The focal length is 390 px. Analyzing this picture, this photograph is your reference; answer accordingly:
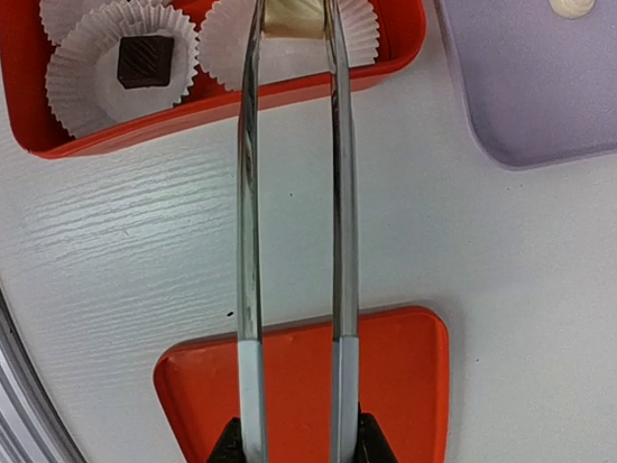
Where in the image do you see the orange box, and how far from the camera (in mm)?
(29, 138), 137 mm

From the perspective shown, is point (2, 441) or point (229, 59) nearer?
point (229, 59)

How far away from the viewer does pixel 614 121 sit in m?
0.209

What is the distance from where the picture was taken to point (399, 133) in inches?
7.98

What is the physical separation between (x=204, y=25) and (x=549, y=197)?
0.226 meters

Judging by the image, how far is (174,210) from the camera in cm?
20.1

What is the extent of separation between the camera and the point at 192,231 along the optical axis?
20.5 centimetres

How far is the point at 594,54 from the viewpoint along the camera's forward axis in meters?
0.198

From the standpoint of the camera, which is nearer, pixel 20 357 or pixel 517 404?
pixel 20 357

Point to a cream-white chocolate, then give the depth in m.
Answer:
(292, 6), 0.125 m

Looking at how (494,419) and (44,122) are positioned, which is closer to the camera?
(44,122)

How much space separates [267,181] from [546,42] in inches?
7.82

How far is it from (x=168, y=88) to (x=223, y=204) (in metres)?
0.069

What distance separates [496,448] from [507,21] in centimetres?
32.5

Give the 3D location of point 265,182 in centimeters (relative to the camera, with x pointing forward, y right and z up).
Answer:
(20.2, -2.3, 2.6)

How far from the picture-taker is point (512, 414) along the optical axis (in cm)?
25.9

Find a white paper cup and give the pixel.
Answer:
(362,37)

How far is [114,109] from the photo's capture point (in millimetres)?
182

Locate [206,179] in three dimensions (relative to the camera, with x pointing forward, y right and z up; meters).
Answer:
(0.199, -0.054, 0.028)

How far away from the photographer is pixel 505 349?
0.794 feet
